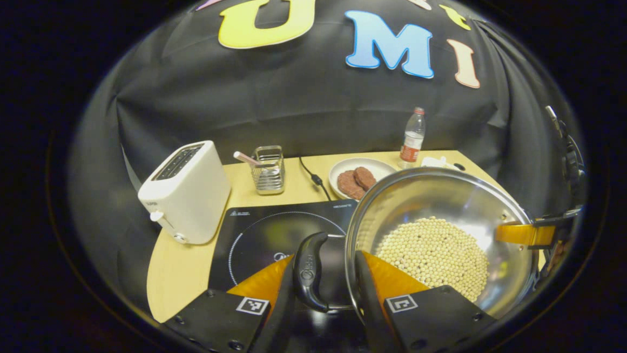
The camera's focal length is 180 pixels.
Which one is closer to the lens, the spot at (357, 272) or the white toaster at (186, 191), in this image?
the spot at (357, 272)

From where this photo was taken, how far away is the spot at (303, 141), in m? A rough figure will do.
roughly 0.58 m

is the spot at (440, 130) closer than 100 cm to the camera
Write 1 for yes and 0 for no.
1

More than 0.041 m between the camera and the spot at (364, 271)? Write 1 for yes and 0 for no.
1

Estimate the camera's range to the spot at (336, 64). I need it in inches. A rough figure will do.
roughly 16 in

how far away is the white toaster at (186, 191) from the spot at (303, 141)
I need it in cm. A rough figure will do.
roughly 42 cm

